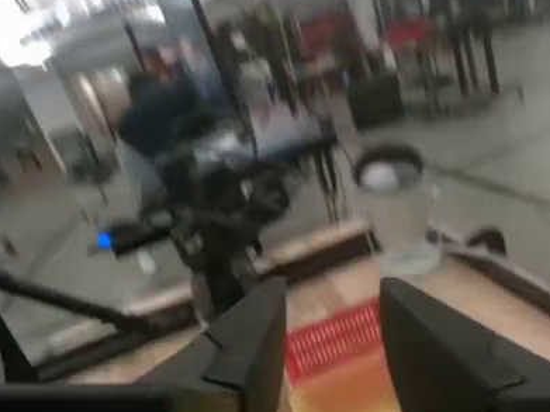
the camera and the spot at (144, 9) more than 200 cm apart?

yep

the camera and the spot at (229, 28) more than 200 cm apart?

nope

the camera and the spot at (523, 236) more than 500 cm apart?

nope

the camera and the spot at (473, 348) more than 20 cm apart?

nope

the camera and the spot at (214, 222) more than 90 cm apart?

nope

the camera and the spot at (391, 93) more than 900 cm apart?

nope

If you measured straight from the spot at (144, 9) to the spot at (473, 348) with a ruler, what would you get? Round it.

378 cm

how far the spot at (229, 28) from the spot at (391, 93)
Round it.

248 cm

